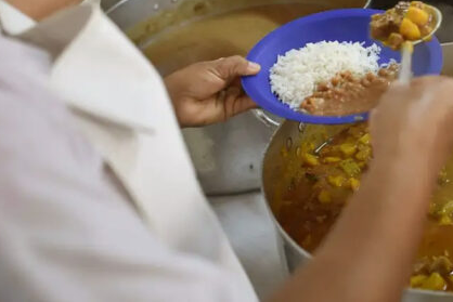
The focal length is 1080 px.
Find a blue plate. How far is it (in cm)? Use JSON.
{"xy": [326, 33], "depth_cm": 122.8}
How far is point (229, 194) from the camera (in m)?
1.341
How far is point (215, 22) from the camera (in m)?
1.517
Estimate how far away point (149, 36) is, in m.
1.481
